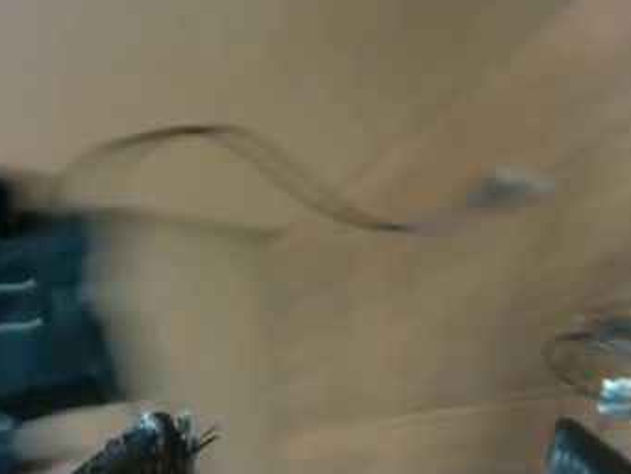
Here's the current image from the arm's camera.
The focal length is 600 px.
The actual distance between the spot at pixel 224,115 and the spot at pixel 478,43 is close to 34.7 cm.
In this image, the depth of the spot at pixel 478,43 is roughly 66.1 cm.
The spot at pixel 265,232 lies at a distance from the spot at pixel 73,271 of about 96.8 cm.
